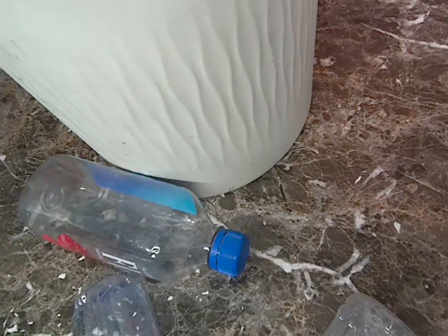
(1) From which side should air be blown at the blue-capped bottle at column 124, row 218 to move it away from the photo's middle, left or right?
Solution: right
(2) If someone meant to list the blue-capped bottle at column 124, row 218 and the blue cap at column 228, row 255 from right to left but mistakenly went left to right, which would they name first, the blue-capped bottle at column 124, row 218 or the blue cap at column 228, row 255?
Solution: the blue-capped bottle
